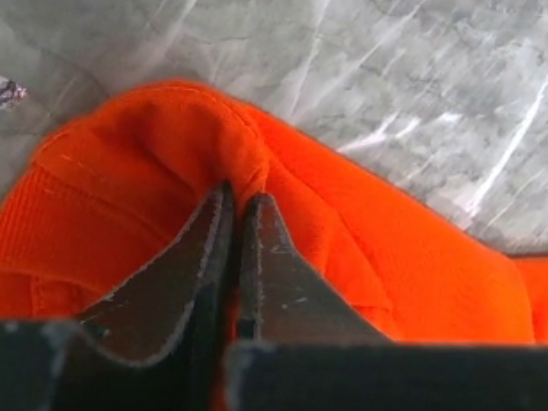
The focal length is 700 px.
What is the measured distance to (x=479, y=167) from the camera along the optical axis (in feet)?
0.699

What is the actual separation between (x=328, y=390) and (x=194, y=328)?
0.049m

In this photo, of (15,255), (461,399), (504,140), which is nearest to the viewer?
(461,399)

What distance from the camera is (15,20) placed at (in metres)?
0.124

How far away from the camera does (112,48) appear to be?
13.6 cm

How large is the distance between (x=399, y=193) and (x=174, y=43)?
3.17 inches

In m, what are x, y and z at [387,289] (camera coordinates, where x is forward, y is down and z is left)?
(0.204, 0.024, -0.033)

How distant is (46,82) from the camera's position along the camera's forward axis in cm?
13.3

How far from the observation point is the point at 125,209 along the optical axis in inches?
6.01

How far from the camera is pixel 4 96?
131mm

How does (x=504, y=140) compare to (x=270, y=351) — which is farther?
(x=504, y=140)

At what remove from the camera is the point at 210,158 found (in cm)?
15.2

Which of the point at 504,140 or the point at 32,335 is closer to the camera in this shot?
the point at 32,335

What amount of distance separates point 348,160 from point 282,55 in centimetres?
3.6

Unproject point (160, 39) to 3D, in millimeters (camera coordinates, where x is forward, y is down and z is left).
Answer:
(140, -34, 23)

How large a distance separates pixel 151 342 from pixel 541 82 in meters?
0.172

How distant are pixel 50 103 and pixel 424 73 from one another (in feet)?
0.318

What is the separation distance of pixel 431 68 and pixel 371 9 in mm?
29

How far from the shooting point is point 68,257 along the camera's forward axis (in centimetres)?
14.9

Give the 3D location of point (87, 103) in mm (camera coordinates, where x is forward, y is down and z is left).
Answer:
(140, -21, 38)

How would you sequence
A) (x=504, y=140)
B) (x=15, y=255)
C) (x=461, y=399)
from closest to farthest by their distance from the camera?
(x=461, y=399), (x=15, y=255), (x=504, y=140)

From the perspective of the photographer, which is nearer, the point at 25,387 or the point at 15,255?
the point at 25,387

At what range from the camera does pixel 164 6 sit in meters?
0.137
